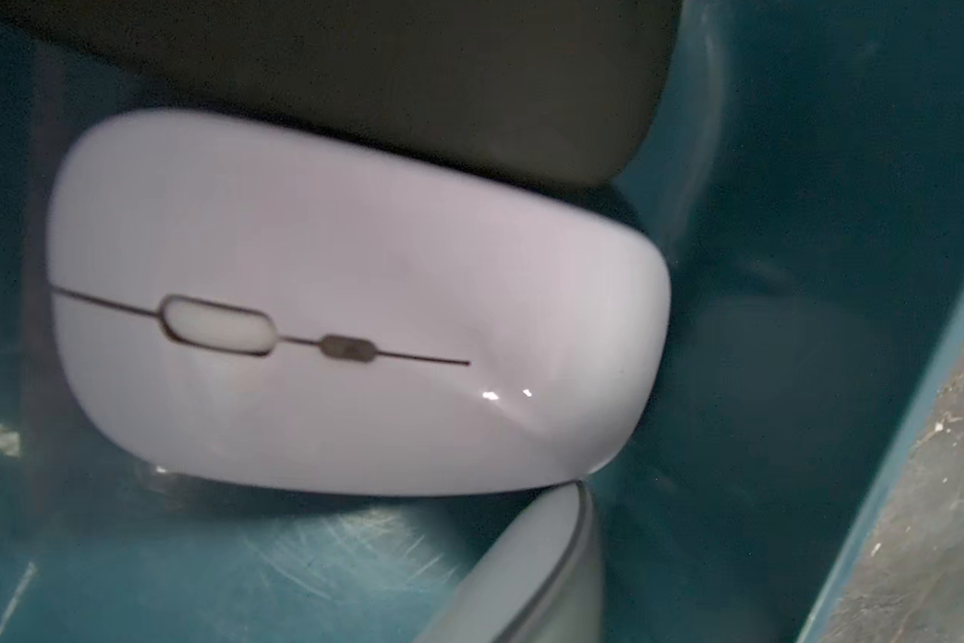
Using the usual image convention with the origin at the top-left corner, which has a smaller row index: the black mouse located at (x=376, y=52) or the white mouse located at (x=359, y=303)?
the black mouse
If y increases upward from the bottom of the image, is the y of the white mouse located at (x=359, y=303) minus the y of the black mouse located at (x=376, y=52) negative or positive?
negative
